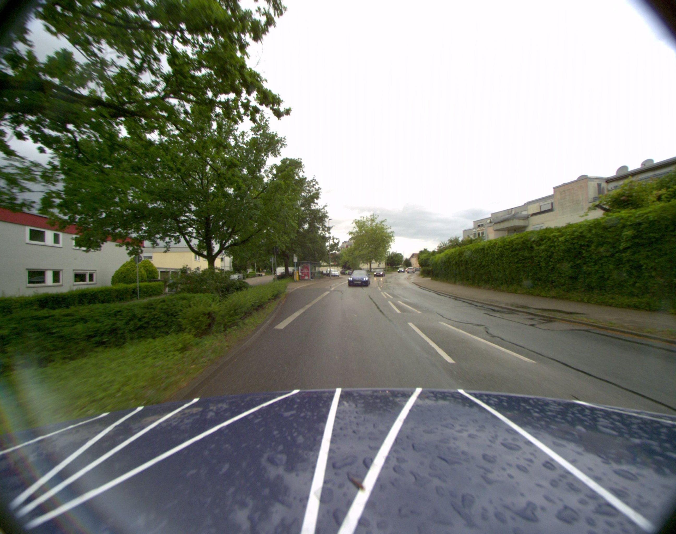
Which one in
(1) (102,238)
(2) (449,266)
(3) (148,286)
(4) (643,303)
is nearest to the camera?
(4) (643,303)

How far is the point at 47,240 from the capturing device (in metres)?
15.6

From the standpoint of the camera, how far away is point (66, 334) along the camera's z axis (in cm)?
403

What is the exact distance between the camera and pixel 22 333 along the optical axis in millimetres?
3874

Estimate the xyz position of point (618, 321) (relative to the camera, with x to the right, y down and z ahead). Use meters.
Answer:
(7.87, 1.45, 6.69)

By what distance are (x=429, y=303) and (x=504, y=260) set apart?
586 centimetres

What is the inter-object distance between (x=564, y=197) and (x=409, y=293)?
67.1 ft

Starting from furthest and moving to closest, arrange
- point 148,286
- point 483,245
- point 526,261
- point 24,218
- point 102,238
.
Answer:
point 148,286, point 483,245, point 526,261, point 102,238, point 24,218

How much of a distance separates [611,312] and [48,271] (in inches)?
1149

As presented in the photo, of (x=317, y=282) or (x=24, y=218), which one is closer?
(x=24, y=218)

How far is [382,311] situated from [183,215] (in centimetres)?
980

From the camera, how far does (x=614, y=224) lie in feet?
26.6

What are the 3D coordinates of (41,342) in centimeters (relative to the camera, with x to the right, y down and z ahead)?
(-477, 116, 380)

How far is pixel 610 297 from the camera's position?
837 centimetres

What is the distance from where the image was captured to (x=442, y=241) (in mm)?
48929

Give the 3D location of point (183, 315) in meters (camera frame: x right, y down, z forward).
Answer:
(-2.99, 0.87, 4.55)

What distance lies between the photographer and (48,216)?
3.74 meters

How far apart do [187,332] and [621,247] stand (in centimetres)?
1263

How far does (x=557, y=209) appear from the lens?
23.5 metres

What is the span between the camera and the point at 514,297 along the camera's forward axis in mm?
11878

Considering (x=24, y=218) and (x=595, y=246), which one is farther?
(x=595, y=246)

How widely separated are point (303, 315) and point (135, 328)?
16.0ft

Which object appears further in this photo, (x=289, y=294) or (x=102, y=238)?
(x=289, y=294)
